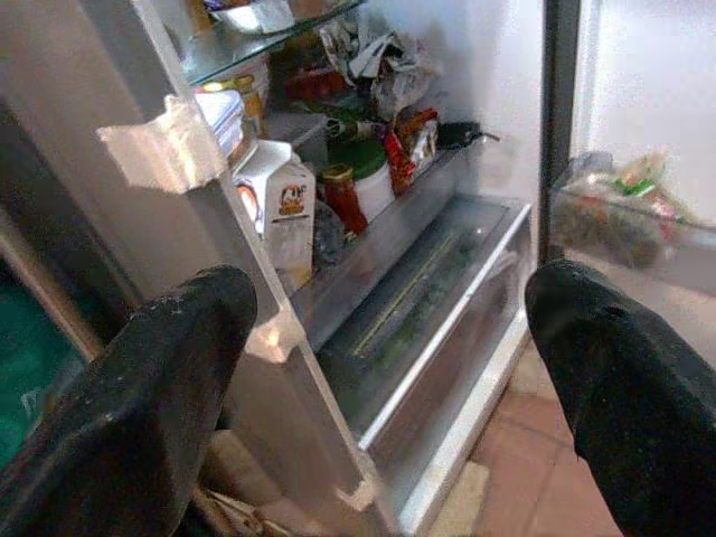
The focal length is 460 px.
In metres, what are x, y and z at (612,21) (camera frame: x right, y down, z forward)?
(0.310, -0.304, 0.550)

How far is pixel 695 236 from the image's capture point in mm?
604

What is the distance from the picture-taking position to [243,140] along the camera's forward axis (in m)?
0.49

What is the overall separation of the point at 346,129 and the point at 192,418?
1.947 feet

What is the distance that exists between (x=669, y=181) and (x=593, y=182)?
9.4 centimetres

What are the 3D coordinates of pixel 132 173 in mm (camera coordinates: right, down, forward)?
(-133, -55, 262)

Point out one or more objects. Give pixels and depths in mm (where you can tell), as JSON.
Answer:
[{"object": "clear crisper drawer", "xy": [436, 303]}, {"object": "red-lidded jar", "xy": [341, 196], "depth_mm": 600}, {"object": "white carton", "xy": [281, 206], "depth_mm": 497}, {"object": "green-lidded tub", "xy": [369, 185], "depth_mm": 629}, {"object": "door bin", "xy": [627, 218], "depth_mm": 627}]

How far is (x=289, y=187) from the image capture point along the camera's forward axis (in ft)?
1.63

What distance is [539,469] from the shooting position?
80.9 cm

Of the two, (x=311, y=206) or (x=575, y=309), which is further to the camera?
(x=311, y=206)

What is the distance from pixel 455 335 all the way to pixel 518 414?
0.33m

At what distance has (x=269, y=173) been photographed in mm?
486

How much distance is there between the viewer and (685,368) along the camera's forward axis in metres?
0.06

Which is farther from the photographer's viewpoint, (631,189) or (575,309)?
(631,189)

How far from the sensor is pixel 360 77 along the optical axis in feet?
2.15

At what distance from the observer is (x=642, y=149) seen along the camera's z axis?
0.61 metres

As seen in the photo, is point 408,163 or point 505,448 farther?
point 505,448

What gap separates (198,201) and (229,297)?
201 mm
